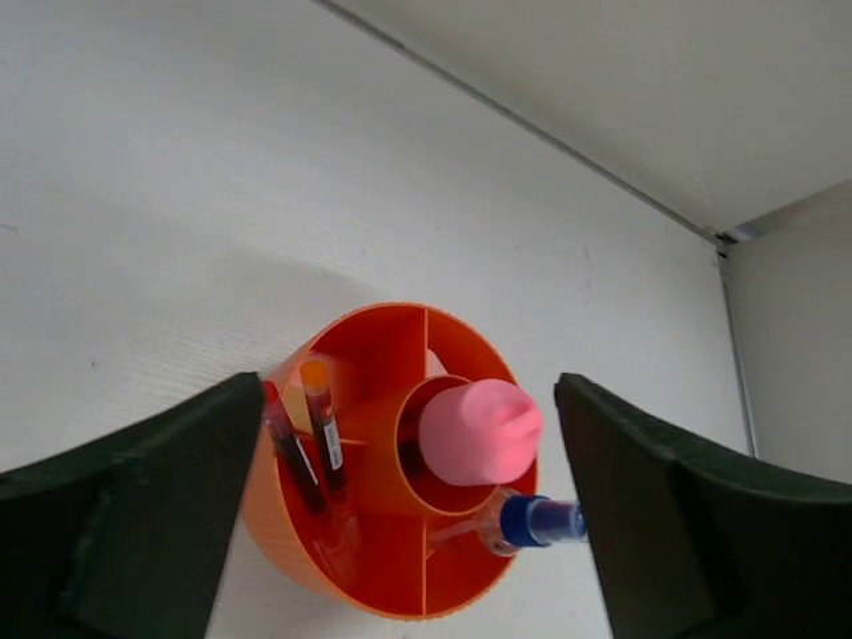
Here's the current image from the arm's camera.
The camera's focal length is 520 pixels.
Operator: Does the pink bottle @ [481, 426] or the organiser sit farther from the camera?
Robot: the organiser
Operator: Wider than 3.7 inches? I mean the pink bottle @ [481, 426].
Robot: no
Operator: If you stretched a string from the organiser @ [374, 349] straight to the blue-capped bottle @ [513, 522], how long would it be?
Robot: 5.0 inches
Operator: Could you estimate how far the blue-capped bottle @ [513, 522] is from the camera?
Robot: 9.0 inches
